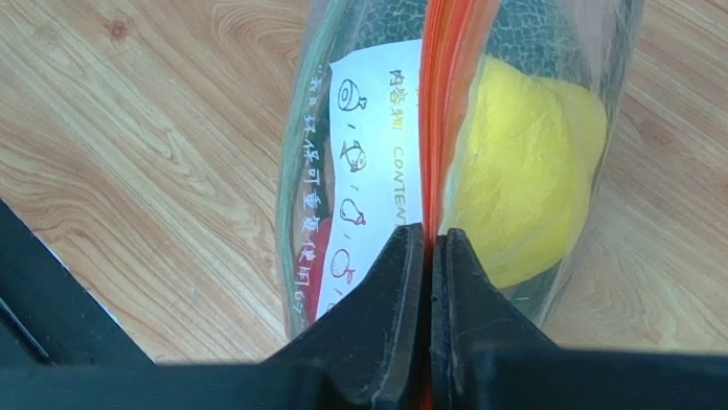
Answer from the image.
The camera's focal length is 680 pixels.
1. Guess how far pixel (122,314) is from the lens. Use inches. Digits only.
14.5
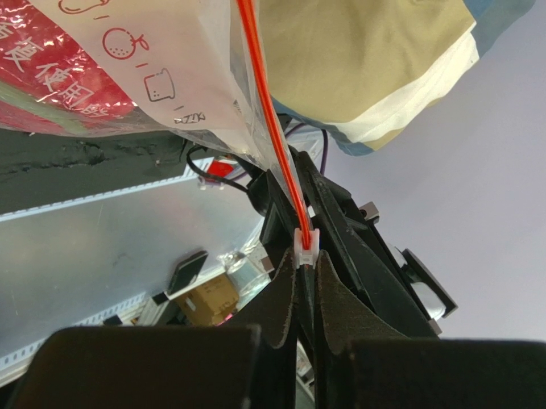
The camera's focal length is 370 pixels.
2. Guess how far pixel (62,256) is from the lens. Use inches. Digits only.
19.6
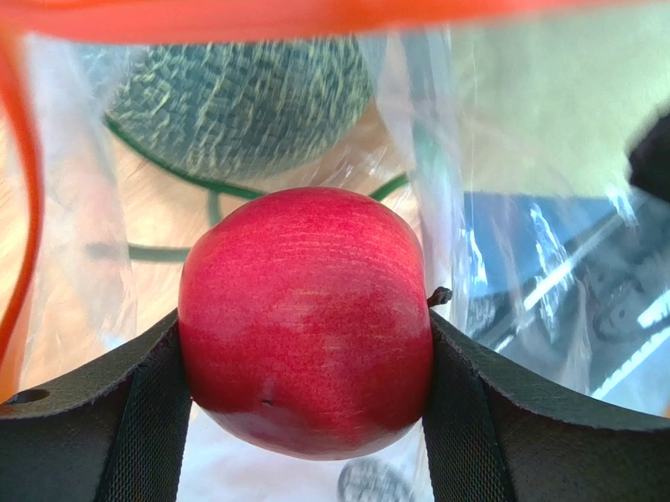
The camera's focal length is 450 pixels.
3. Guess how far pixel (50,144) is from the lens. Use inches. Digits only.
8.8
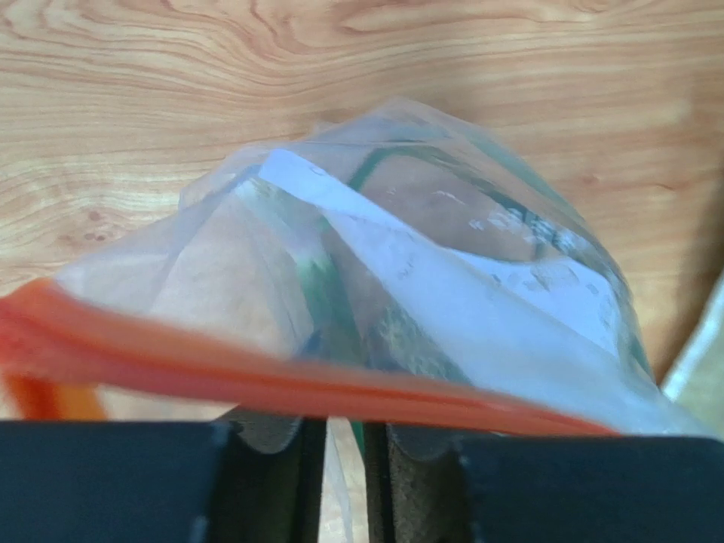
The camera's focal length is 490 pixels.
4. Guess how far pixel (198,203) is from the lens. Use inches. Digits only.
9.8
